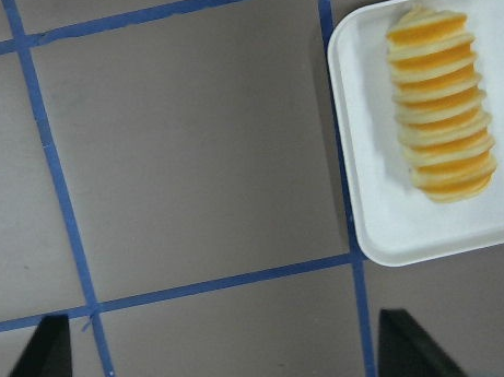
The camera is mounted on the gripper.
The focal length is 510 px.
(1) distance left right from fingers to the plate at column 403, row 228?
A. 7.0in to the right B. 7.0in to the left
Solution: A
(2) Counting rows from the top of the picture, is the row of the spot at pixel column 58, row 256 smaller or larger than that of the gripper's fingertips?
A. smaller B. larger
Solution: A
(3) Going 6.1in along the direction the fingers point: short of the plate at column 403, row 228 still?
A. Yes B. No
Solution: A
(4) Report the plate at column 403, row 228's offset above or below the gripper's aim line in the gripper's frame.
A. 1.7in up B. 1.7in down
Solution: B
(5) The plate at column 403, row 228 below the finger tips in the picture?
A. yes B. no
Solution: B
